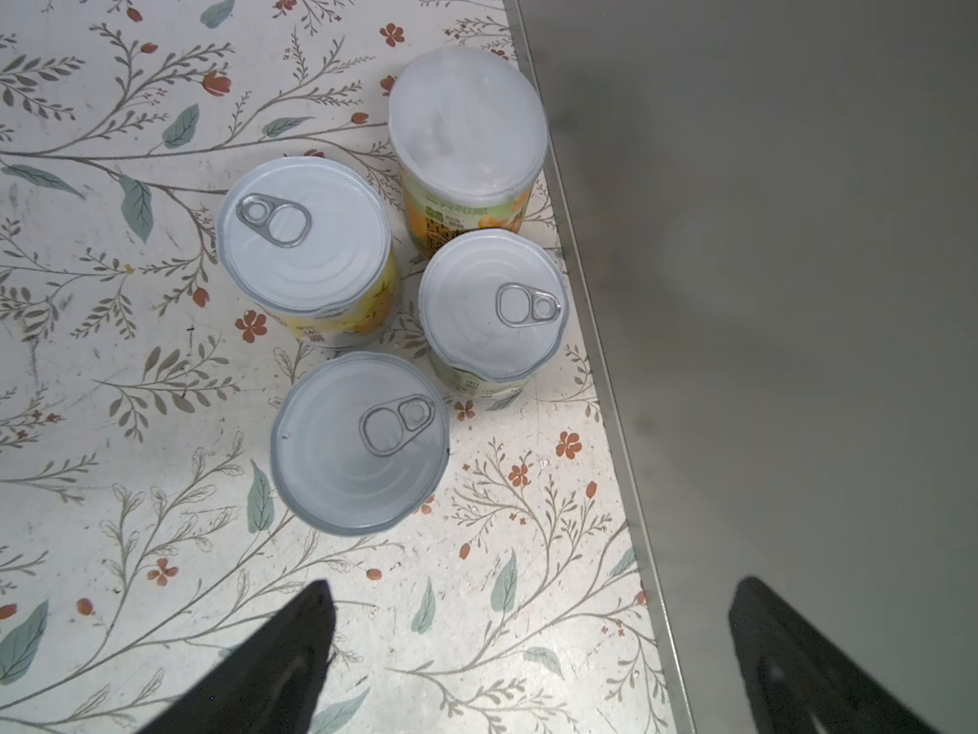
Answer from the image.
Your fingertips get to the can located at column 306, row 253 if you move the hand 10.3 cm to the left, 4.6 cm up and 13.3 cm forward.
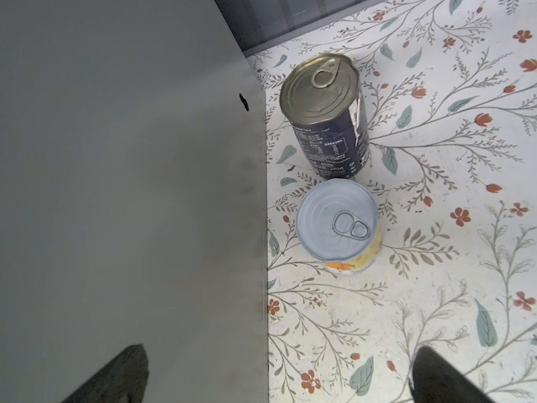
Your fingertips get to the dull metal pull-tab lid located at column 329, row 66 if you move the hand 5.0 cm to the right, 8.3 cm up and 21.6 cm forward.
